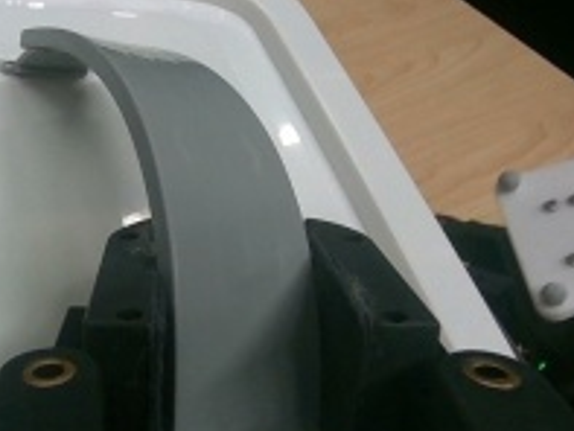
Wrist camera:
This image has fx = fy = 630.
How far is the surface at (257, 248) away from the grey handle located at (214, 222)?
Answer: The segment joining the surface at (257, 248) and the grey handle located at (214, 222) has a length of 0.007 metres.
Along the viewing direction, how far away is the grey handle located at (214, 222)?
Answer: The z-distance from the camera to the grey handle located at (214, 222) is 0.086 metres.
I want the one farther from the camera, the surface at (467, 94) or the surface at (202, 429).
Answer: When the surface at (467, 94) and the surface at (202, 429) are compared by camera distance, the farther is the surface at (467, 94).
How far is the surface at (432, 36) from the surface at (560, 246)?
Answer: The estimated distance from the surface at (560, 246) to the surface at (432, 36) is 0.401 metres.
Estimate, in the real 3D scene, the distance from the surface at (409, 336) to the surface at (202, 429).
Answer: The surface at (202, 429) lies at a distance from the surface at (409, 336) of about 0.027 metres.
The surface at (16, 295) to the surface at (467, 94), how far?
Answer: The vector from the surface at (16, 295) to the surface at (467, 94) has a length of 0.452 metres.
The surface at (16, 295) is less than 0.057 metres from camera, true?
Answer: no
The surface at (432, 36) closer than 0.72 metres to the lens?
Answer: yes
